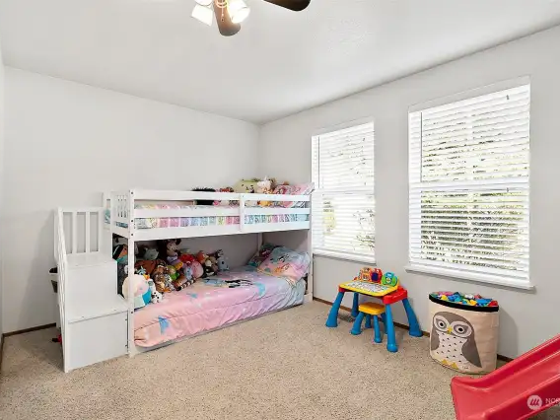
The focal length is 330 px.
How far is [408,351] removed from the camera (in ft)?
8.48

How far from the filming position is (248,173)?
4660 mm

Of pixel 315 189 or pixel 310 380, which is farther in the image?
pixel 315 189

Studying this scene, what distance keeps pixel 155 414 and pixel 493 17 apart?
10.3 ft

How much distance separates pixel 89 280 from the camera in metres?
2.50

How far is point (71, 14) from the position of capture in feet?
6.83

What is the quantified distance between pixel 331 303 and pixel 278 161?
1.95m

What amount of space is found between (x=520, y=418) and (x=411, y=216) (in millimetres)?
1826

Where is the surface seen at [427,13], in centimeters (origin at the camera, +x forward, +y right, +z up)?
(203, 92, 122)

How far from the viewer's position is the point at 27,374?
2.25 metres

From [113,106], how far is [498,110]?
3.52 metres

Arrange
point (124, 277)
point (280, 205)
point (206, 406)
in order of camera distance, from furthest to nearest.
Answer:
1. point (280, 205)
2. point (124, 277)
3. point (206, 406)

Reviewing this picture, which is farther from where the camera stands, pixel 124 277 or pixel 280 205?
pixel 280 205

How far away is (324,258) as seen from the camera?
3850mm

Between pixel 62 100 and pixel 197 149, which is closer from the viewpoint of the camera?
pixel 62 100

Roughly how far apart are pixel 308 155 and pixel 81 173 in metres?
2.43

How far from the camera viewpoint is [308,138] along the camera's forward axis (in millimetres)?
4011

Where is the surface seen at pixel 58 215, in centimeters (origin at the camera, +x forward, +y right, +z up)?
(288, -192, -5)

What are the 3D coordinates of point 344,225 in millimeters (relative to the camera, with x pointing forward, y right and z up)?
(3655, 723, -170)

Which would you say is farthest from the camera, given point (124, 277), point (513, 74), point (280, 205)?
point (280, 205)

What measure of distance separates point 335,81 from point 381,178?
1038mm

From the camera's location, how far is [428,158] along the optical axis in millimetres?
2890

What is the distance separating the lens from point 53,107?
10.1ft
